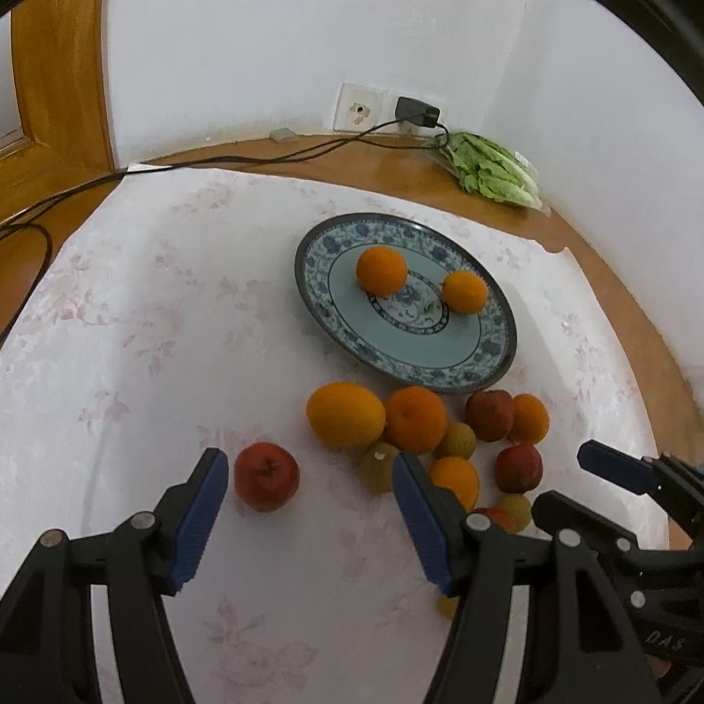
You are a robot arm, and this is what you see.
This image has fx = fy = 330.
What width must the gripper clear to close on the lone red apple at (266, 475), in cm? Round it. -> 3 cm
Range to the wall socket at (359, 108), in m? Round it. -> 0.41 m
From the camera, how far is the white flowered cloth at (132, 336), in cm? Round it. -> 18 cm
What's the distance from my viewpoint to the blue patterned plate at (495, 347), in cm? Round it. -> 22 cm
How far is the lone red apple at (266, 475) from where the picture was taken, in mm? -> 131 mm
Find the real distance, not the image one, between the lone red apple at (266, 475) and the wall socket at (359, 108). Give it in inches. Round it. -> 21 in
